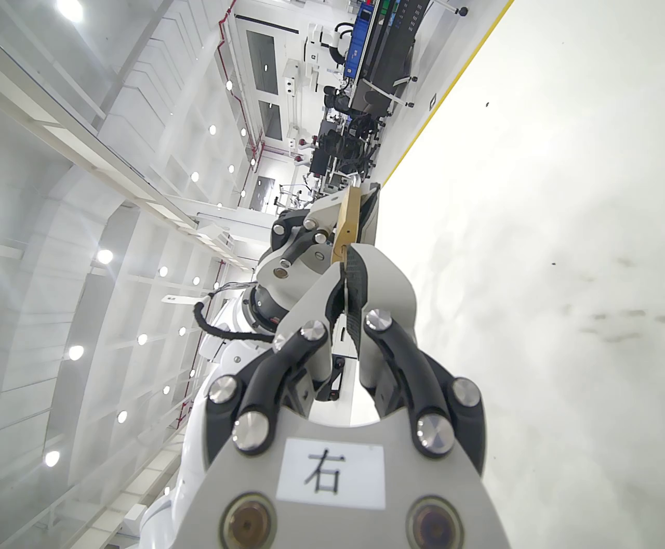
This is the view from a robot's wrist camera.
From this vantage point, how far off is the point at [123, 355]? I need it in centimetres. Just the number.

384.3

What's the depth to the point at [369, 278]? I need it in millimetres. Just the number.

95

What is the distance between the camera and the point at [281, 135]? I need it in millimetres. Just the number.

6460

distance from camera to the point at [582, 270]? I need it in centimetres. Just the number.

13.6

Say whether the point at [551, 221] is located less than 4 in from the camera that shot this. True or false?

false

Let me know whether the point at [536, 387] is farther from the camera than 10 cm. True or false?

true

